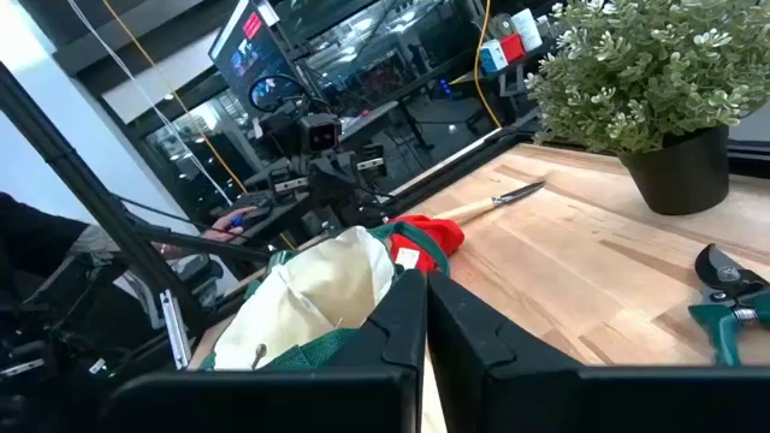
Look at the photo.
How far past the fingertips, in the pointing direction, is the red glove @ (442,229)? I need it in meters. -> 0.385 meters.
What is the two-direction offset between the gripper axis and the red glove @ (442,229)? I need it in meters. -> 0.055 meters right / 0.142 meters down.
